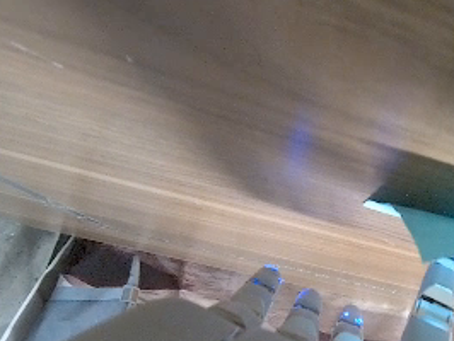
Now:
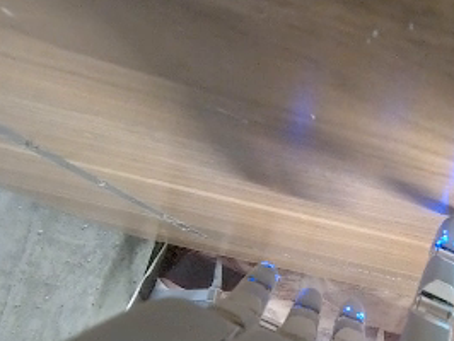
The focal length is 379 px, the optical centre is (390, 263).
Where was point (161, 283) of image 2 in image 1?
[64, 280]
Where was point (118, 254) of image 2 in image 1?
[13, 247]
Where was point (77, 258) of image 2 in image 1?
out of view
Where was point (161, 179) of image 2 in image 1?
[15, 150]
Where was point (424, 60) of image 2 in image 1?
out of view
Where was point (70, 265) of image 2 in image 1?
out of view
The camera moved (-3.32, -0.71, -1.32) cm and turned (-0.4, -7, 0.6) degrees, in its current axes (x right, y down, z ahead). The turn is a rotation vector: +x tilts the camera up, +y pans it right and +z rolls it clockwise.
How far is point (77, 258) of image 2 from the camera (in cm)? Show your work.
In image 1: out of view, so can't triangulate
Estimated depth ≈ 62.3 cm
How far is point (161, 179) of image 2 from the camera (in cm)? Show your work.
In image 1: (15, 150)
Lens distortion: small, but non-square pixels can throw off triangulation
Estimated depth ≈ 25.2 cm
